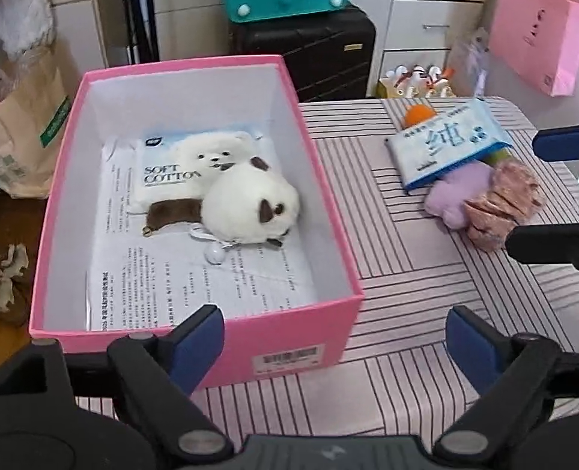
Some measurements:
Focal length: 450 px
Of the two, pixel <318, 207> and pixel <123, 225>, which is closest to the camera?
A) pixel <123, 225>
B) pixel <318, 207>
B) pixel <318, 207>
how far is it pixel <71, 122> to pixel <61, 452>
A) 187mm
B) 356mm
B) 356mm
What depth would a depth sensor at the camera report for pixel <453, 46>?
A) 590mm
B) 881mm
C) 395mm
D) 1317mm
D) 1317mm
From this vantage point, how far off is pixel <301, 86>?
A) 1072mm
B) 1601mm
A) 1072mm
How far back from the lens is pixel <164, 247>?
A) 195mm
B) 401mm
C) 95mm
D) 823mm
B) 401mm
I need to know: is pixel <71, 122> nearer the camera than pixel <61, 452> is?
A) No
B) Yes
A) No
